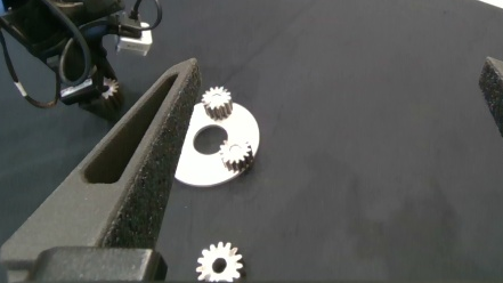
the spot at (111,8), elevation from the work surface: 7.2 inches.
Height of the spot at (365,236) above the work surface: 0.0 inches.
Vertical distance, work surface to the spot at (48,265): 15.6 inches.
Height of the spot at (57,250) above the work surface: 15.6 inches.
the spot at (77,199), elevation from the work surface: 15.4 inches.
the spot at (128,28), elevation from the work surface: 6.0 inches.
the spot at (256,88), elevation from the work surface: 0.0 inches.
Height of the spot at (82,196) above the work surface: 15.4 inches.
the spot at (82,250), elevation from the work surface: 15.6 inches.
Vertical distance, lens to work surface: 18.1 inches.
